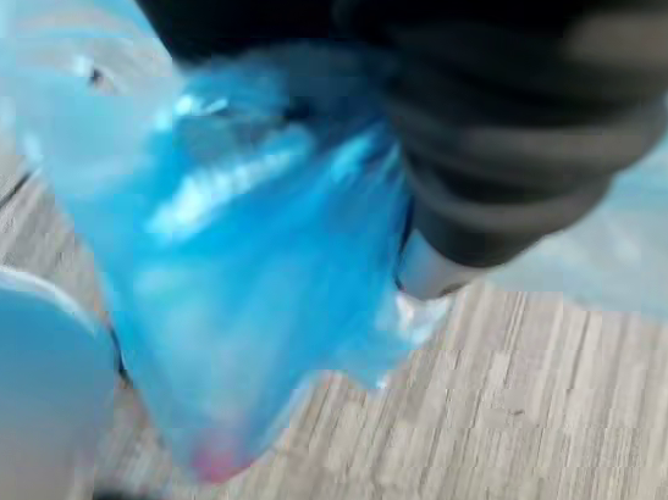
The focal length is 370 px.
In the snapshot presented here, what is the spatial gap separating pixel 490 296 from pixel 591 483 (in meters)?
0.463

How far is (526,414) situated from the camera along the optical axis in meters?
0.716

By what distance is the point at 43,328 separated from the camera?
0.184 meters

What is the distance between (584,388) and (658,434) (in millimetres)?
282

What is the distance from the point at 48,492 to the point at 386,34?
0.224 meters

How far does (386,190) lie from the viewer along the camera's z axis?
0.306 feet

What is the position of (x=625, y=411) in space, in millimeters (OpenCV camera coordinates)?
(664, 368, 814)

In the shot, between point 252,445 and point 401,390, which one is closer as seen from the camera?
point 252,445

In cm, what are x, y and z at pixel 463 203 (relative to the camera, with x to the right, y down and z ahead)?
(2.3, -0.8, 6.5)

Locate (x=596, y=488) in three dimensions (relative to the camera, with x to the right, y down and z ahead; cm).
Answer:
(55.7, 50.6, 75.2)

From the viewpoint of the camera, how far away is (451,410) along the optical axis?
0.659 m

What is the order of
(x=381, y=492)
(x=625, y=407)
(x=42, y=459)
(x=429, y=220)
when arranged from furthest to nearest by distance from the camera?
(x=625, y=407) > (x=381, y=492) > (x=42, y=459) > (x=429, y=220)

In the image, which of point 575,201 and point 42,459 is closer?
point 575,201

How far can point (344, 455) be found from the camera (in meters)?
0.586

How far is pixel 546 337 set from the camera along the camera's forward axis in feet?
2.493

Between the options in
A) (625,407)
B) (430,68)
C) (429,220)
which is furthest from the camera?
(625,407)

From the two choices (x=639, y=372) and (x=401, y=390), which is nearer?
(x=401, y=390)

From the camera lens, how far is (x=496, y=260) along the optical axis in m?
0.080

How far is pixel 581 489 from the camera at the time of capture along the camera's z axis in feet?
2.421

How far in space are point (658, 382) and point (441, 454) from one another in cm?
64.0

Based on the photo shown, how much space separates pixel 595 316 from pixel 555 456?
31.8 cm

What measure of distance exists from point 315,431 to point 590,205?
599mm

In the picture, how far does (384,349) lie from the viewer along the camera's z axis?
139 mm
